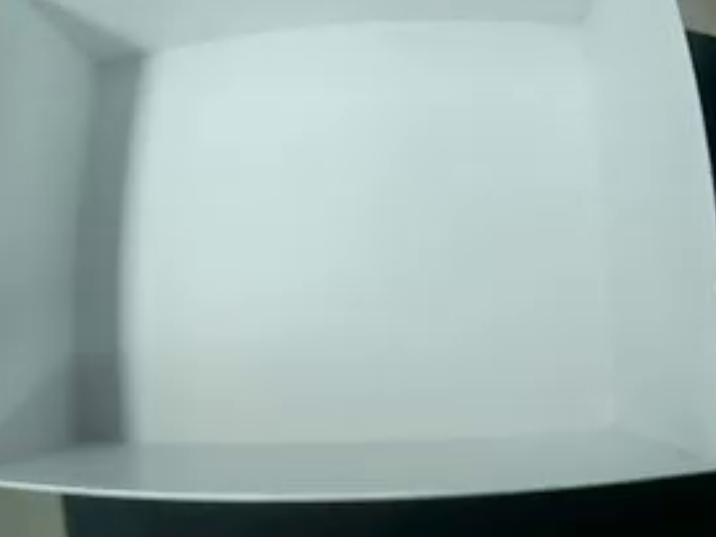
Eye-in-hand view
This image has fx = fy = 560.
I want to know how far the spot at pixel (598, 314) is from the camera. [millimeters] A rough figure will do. ~329mm
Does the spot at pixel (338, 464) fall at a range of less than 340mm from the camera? Yep
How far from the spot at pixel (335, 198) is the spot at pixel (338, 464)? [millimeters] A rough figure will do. ~170mm
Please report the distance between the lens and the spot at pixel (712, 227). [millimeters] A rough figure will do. ~196mm
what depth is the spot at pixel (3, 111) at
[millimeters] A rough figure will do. ~289mm
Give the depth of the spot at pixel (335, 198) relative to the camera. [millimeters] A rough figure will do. ~358mm
